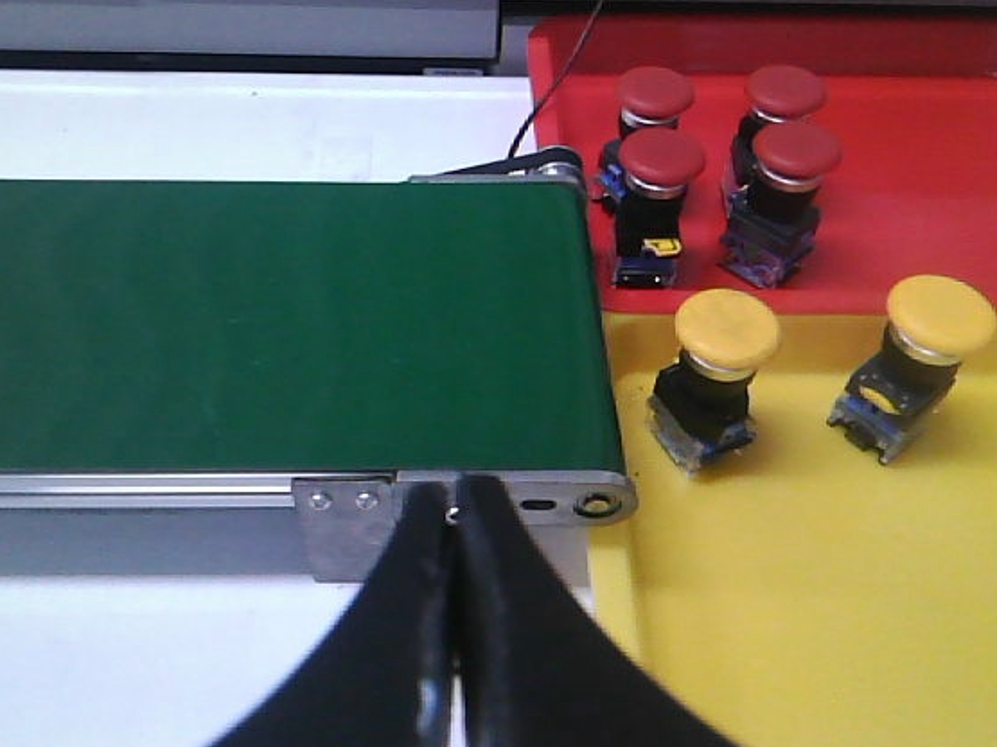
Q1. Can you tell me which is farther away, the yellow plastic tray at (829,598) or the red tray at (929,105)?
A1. red tray

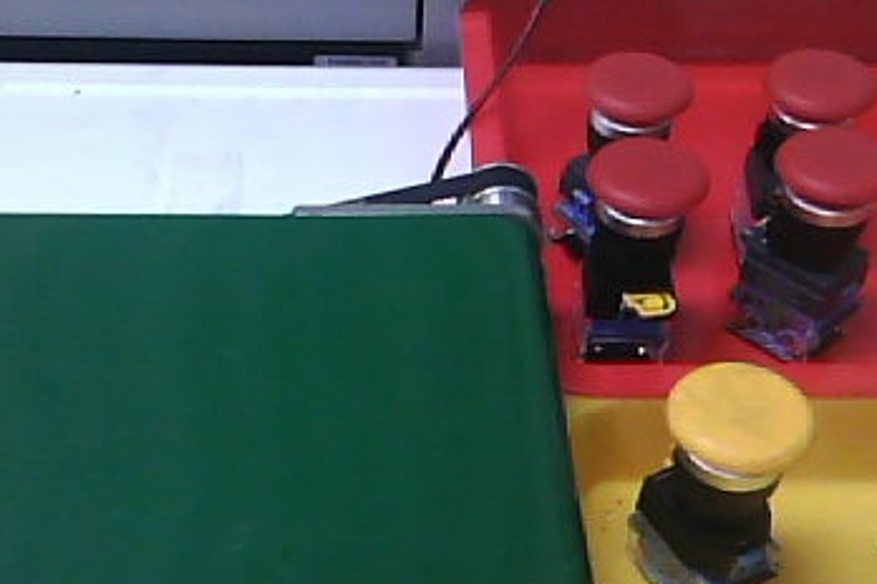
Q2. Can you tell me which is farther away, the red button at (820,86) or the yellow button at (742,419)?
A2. red button

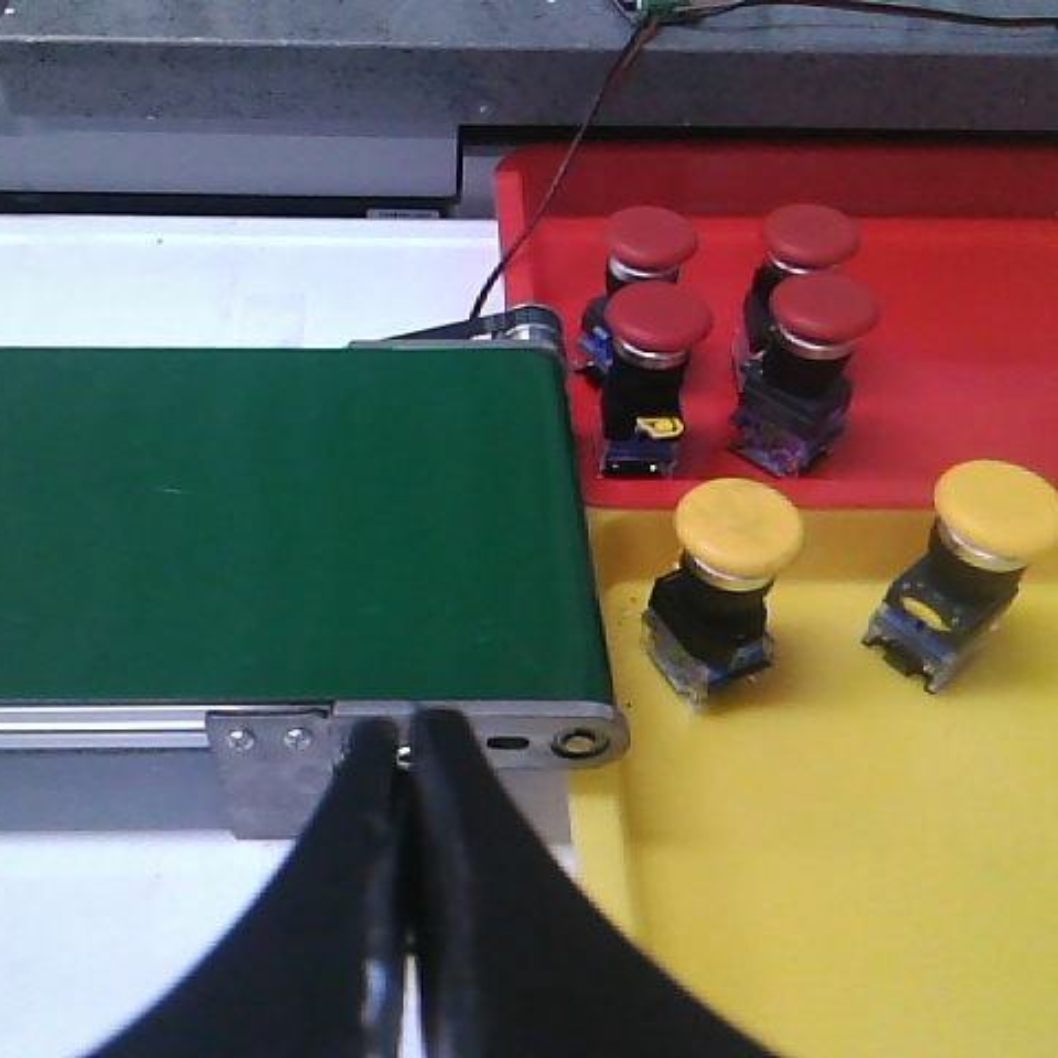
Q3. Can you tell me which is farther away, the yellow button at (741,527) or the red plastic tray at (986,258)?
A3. red plastic tray

